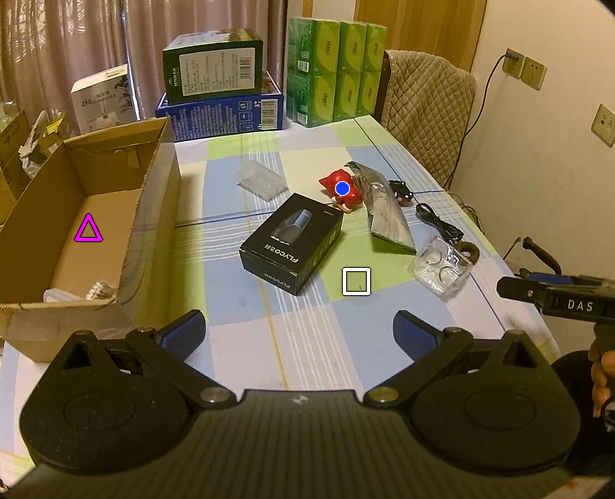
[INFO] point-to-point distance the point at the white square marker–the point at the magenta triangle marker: 436 mm
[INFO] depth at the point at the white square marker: 363 mm
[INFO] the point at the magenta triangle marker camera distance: 387 mm
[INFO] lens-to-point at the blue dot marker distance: 449 mm
